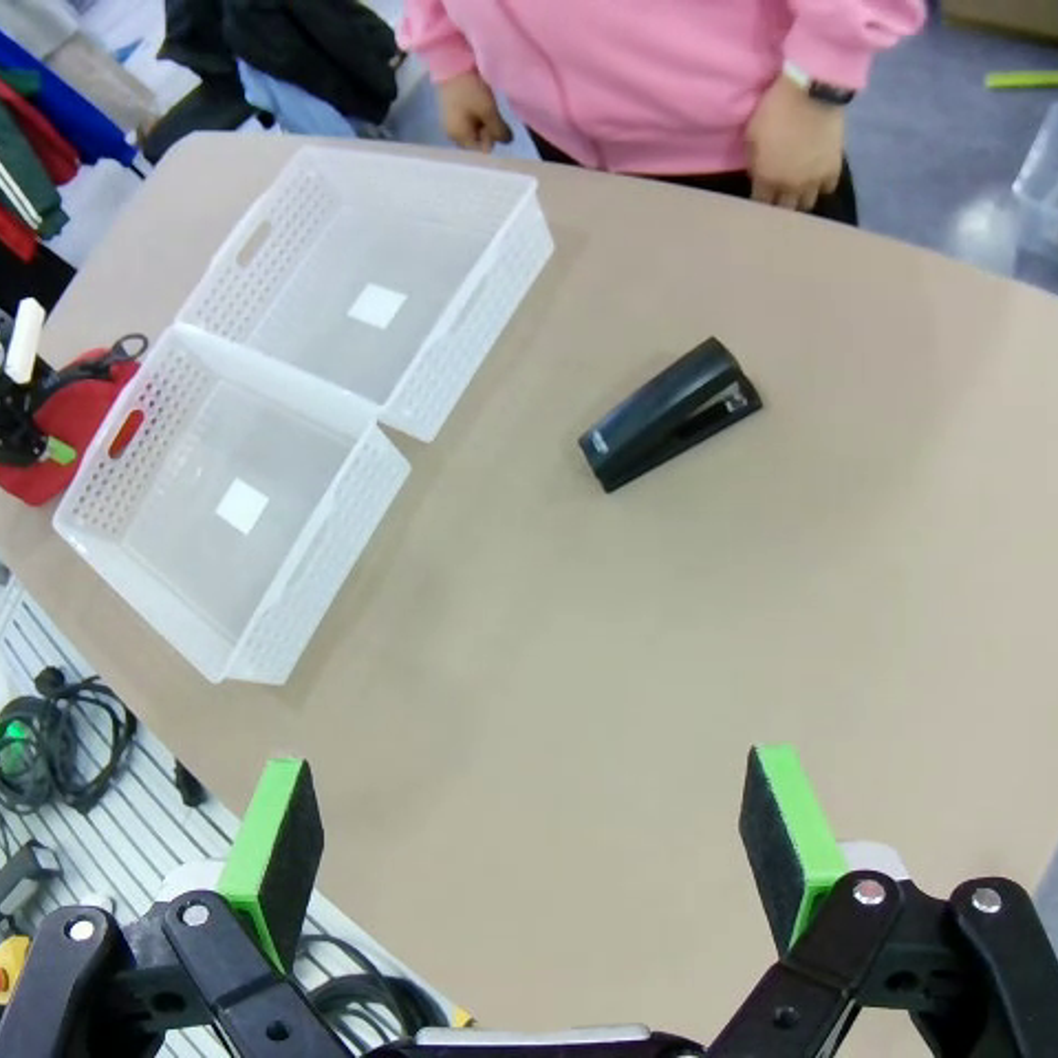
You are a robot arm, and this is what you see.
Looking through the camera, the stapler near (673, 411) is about 47.9 centimeters away.
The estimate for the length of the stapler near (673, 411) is 11.1 centimeters.
